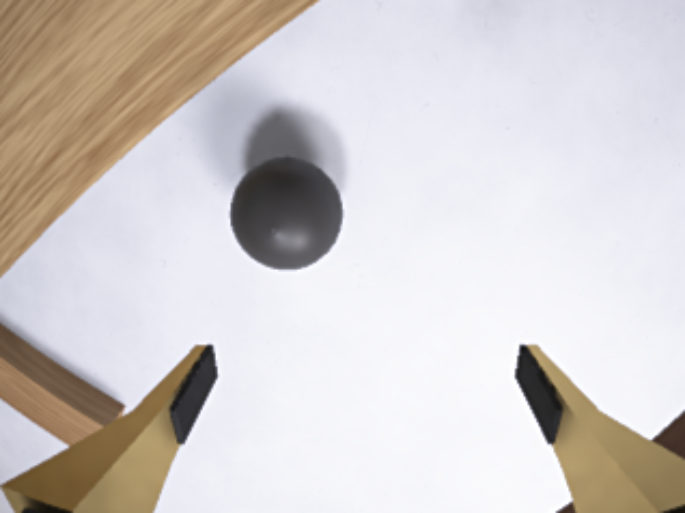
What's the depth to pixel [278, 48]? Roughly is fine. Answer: 229 mm
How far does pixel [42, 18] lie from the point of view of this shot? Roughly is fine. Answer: 228 mm
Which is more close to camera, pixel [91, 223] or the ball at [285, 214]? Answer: the ball at [285, 214]
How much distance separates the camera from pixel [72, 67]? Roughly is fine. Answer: 239 mm
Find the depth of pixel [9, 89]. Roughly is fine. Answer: 247 mm
